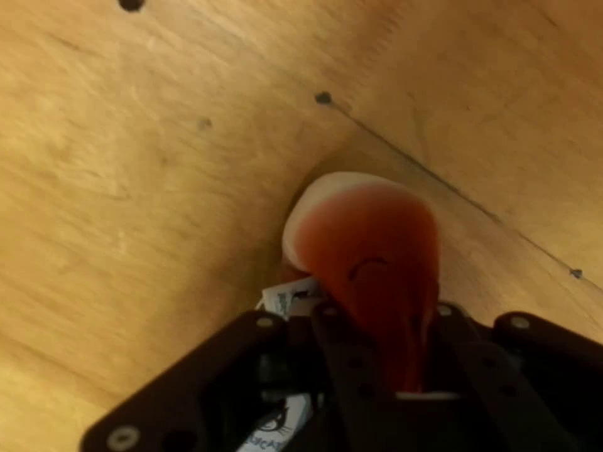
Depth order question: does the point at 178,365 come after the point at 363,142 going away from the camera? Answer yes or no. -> No.
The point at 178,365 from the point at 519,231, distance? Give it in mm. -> 170
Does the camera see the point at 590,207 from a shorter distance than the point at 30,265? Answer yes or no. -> No.
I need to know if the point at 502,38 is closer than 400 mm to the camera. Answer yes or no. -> Yes.
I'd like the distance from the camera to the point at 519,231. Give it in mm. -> 212
